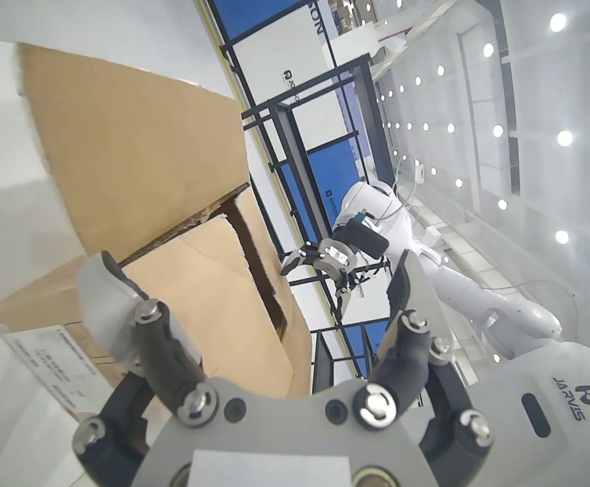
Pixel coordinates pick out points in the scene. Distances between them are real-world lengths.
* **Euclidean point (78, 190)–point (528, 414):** 2.0 ft
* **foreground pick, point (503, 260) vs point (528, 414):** point (528, 414)
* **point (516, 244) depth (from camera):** 14.8 ft
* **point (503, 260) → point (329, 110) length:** 14.6 ft
